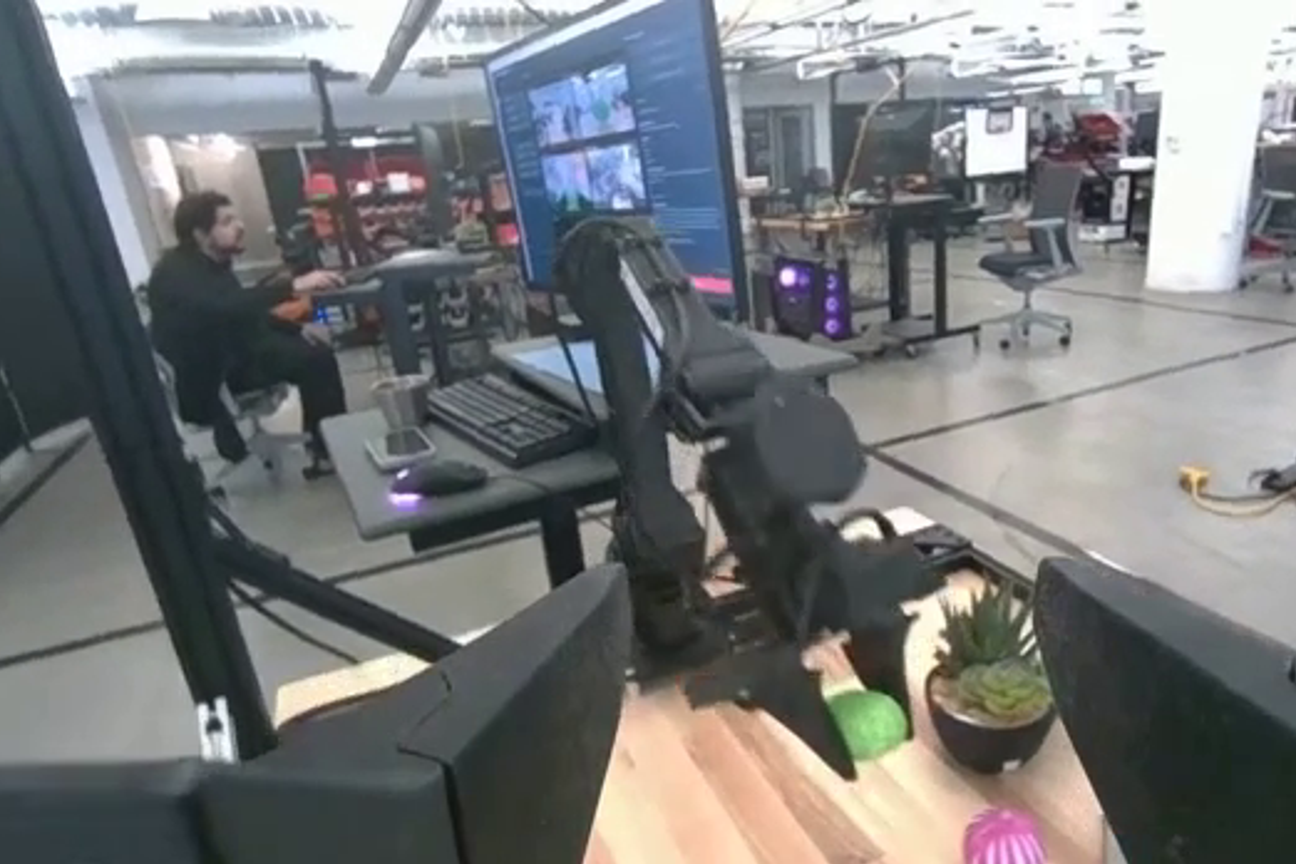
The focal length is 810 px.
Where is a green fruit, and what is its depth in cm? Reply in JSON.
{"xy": [867, 716], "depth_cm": 49.0}
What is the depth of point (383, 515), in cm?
104.0
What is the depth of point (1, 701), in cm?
233.4
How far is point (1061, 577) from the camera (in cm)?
9.9
